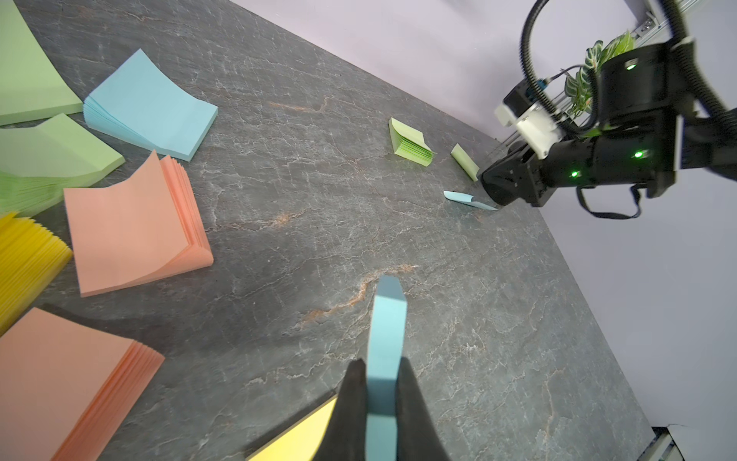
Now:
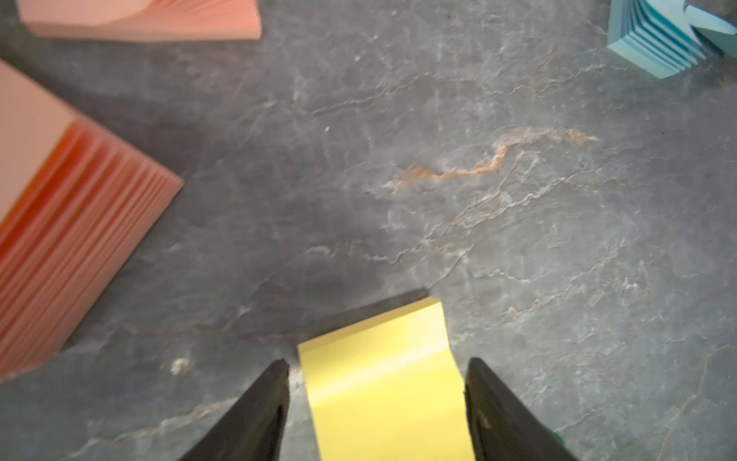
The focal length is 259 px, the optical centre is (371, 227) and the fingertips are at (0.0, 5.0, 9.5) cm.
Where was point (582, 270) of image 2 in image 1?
[435, 346]
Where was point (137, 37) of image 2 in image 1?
[141, 282]
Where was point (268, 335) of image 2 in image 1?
[222, 458]
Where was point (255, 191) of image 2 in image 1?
[210, 353]
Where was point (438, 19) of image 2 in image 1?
[312, 230]
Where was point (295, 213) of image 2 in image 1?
[237, 360]
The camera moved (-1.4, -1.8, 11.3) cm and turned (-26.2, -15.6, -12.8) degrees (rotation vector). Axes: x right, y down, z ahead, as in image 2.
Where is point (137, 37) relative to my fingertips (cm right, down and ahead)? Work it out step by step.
In image 1: (141, 282)
Lens distortion: small
Corrected for the turn = (141, 282) rotated by (26.2, 15.6, 12.8) degrees = (244, 123)
Shift in x = 244 − 137 = 107 px
Pixels from centre = 244 − 371 = -127 px
Depth = (focal length × move right − pixels from centre × move ahead) / shift = (259 × (-1.4) − (-127) × 11.3) / 107 = (-362.6 − (-1435.1)) / 107 = 1072.5 / 107 = 10.0 cm
Right of the camera ≈ -9.0 cm
Down from the camera ≈ -6.9 cm
From the fingertips = (right, down, depth) − fingertips = (-9.0, -6.9, 10.0) − (0.0, 5.0, 9.5) = (-9.0, -11.9, 0.5) cm
Would closing now pinch that exact spot? no
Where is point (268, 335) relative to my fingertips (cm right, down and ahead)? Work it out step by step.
In image 1: (222, 458)
Lens distortion: small, but non-square pixels can throw off triangulation
Estimated depth ≈ 12.2 cm
Right of the camera ≈ -4.9 cm
Down from the camera ≈ 4.8 cm
From the fingertips = (right, down, depth) − fingertips = (-4.9, 4.8, 12.2) − (0.0, 5.0, 9.5) = (-4.9, -0.2, 2.7) cm
Would closing now pinch that exact spot? no
